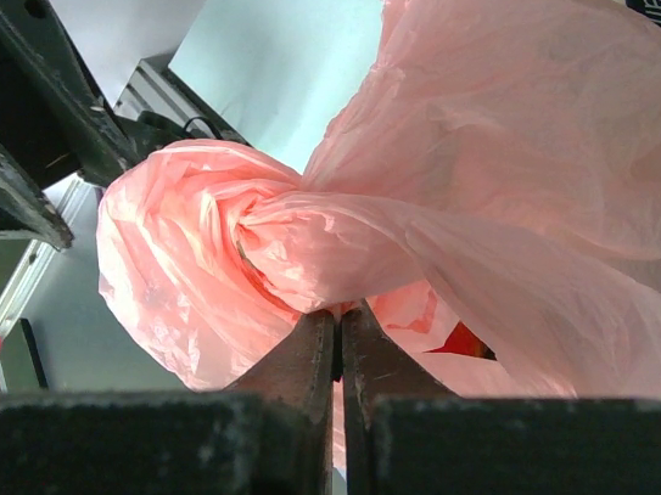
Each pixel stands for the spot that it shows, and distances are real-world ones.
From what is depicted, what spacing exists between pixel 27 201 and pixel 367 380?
0.467 feet

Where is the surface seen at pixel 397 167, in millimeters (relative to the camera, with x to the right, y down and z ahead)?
(18, -22, 144)

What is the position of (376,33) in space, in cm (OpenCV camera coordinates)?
(4.5, -20.9, 50.5)

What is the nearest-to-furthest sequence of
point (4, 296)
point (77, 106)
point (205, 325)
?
point (205, 325), point (77, 106), point (4, 296)

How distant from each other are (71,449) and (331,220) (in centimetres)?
8.7

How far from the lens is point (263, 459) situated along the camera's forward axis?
0.114 feet

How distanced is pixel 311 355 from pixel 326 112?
0.46m

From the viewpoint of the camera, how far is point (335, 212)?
0.12 meters

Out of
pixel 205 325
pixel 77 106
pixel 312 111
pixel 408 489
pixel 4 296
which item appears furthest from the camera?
pixel 4 296

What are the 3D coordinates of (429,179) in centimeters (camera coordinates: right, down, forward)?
(2.8, -2.0, 15.1)

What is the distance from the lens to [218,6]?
678mm

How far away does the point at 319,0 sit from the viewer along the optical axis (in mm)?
564

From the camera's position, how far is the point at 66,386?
0.71 metres

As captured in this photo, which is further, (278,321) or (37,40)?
(37,40)

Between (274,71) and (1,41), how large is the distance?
0.42 m

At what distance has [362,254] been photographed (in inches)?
4.71

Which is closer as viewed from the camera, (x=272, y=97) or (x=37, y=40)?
(x=37, y=40)

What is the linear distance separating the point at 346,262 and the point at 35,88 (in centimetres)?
15.0

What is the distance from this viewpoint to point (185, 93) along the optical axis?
686mm

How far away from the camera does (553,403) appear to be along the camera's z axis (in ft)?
0.12

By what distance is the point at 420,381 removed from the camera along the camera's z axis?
8.4 centimetres

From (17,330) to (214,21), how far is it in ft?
1.79

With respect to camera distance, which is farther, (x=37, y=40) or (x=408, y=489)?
(x=37, y=40)
